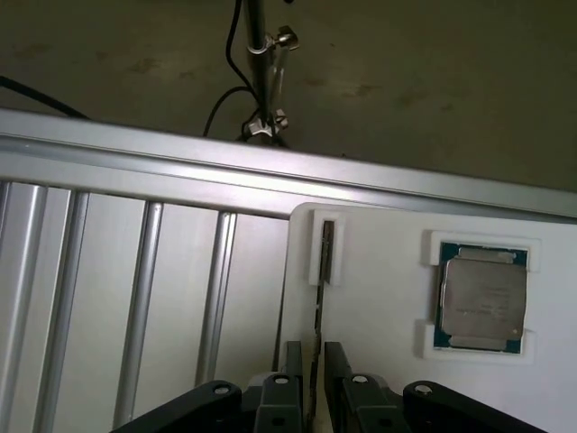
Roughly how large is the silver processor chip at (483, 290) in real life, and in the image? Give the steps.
Physical size ≈ 4.9 cm
Edge pixels: (480, 348), (486, 250)
Apparent size = √((486 − 480)² + (348 − 250)²) = 98 px
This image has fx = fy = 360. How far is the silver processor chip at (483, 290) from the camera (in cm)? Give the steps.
Depth = focal length × physical size / apparent size = 360 × 4.9 / 98 = 18.0 cm
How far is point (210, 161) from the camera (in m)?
0.194
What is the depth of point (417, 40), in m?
1.123
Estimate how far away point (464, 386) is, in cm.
18.5
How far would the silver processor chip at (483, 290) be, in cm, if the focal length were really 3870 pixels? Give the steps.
Depth = focal length × physical size / apparent size = 3870 × 4.9 / 98 = 193.5 cm
